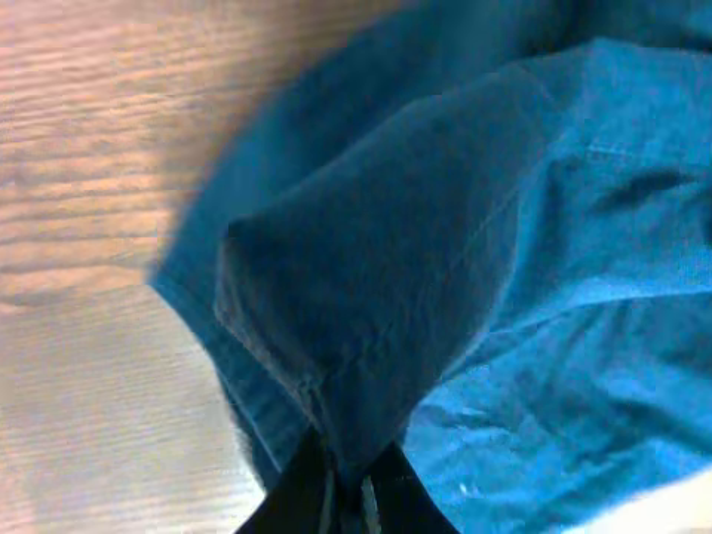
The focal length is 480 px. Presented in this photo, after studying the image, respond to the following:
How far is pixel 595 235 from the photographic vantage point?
0.260 m

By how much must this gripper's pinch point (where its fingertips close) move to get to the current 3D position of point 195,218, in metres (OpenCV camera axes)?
(-0.087, -0.061, 0.171)

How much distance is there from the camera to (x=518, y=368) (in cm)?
28.1

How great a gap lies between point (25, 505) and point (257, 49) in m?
0.307

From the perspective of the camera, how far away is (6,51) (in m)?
0.249

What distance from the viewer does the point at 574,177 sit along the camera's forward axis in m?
0.257

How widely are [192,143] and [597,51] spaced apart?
0.697ft

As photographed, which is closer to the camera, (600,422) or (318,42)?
(318,42)

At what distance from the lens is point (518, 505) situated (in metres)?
0.299

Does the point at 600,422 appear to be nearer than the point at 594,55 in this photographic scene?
No

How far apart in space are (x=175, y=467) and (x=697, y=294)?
1.067 ft

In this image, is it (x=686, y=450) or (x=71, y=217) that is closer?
(x=71, y=217)

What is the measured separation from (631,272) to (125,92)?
28.9 cm

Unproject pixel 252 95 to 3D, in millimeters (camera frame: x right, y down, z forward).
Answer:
(-55, -92, 257)

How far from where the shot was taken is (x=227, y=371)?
27.8 centimetres

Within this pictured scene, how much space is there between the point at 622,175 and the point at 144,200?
0.854ft

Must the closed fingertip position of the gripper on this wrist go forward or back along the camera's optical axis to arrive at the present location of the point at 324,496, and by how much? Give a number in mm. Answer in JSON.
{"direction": "back", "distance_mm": 33}

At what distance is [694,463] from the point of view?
11.62 inches

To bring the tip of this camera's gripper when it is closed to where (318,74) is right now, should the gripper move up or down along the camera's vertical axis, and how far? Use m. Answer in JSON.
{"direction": "up", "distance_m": 0.136}

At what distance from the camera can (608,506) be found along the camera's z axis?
0.298 meters

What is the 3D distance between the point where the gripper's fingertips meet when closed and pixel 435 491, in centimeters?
23.0

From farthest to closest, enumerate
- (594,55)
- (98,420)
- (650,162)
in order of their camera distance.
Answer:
(98,420) → (650,162) → (594,55)

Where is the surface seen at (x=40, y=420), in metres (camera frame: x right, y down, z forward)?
(-0.190, 0.092, 0.284)

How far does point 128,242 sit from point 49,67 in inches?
3.93

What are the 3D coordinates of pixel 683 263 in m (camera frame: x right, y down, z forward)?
(0.178, -0.002, 0.263)

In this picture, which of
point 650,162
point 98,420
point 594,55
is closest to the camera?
point 594,55

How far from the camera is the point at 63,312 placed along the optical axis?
10.77 inches
